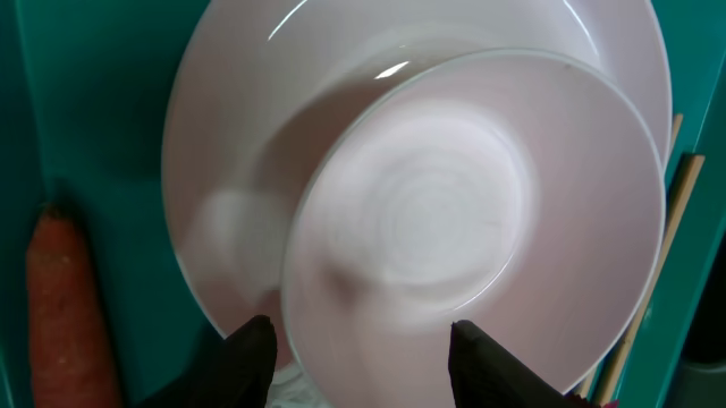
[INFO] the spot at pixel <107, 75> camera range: 0.11 m
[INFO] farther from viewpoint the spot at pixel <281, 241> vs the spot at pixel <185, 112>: The spot at pixel <281, 241>
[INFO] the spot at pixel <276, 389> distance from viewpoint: 0.13 m
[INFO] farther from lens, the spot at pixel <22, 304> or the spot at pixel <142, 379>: The spot at pixel <142, 379>
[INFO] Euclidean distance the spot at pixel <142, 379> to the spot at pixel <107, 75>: 0.11 m
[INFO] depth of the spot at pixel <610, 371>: 0.20 m
